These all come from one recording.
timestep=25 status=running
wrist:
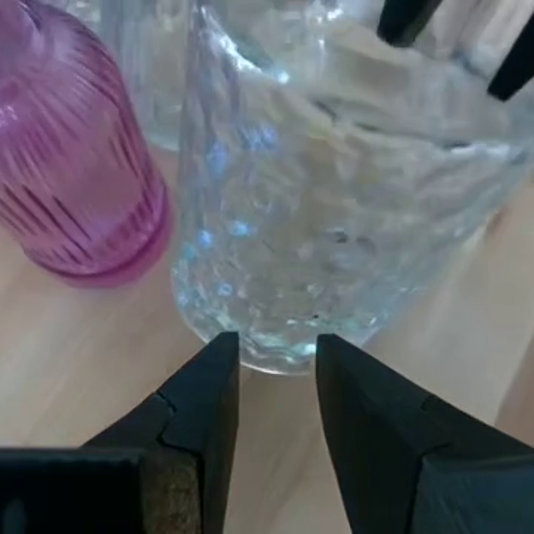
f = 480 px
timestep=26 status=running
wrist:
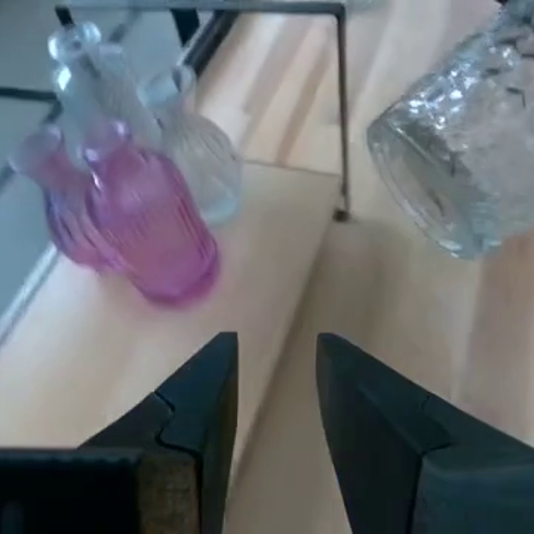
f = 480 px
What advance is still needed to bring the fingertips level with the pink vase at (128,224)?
16.9 cm
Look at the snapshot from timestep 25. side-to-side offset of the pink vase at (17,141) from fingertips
7.0 cm left
